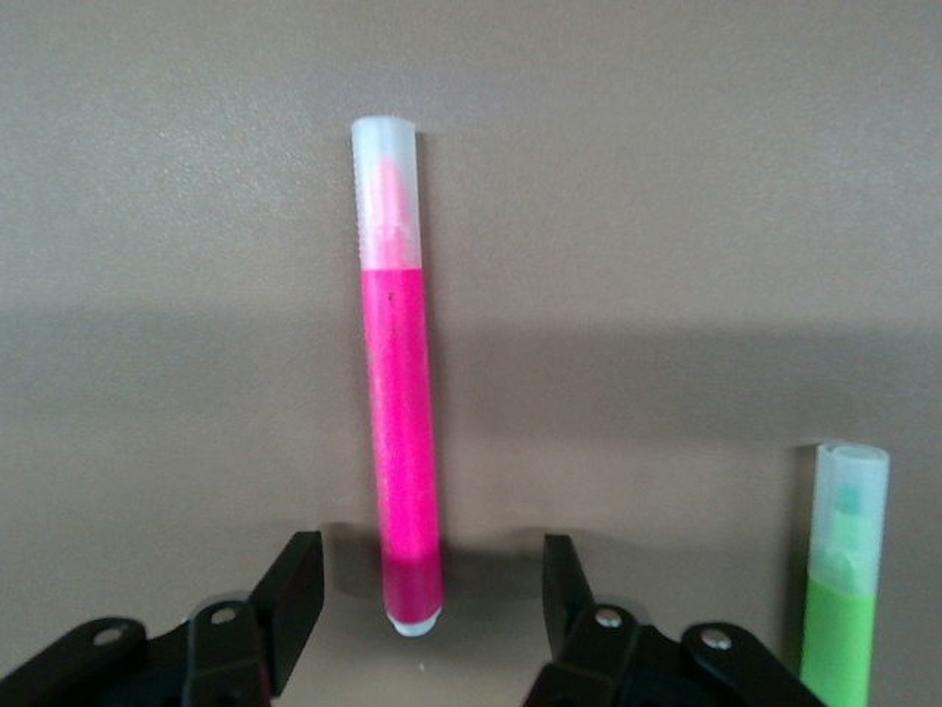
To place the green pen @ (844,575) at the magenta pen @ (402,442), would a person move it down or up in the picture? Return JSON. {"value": "up"}
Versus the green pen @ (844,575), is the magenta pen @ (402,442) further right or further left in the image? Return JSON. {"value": "left"}
